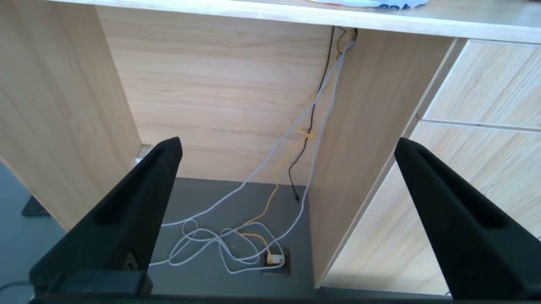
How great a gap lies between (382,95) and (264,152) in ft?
1.972

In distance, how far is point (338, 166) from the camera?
0.774 meters

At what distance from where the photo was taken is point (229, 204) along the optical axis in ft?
3.661

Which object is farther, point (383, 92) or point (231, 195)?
point (231, 195)

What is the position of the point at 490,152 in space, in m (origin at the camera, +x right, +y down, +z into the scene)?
(0.339, -0.011, 0.425)

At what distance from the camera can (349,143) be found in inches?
27.16

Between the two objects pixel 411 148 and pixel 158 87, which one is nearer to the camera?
pixel 411 148

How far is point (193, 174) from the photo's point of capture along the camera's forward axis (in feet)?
3.845

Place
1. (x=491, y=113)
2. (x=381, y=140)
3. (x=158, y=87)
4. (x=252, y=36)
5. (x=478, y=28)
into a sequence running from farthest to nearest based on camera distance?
(x=158, y=87) > (x=252, y=36) > (x=381, y=140) > (x=491, y=113) > (x=478, y=28)

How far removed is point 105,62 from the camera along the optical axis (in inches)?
29.98

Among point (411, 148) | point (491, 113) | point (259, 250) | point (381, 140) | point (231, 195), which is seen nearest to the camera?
point (411, 148)

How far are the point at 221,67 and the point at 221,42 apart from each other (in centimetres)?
7.3

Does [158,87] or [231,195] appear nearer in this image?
[158,87]

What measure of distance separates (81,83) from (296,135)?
64.9 cm

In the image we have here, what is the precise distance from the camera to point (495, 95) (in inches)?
13.79

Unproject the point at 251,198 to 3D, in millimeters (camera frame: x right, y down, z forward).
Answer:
(-72, 161, 1137)

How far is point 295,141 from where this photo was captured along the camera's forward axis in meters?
1.024

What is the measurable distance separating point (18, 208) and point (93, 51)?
71.8cm

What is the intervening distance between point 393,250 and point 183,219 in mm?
732

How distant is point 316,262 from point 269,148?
1.422 ft

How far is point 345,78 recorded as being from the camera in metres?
0.752

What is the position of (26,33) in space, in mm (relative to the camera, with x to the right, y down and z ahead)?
(-447, -234, 514)

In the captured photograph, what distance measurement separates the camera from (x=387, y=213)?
558 mm
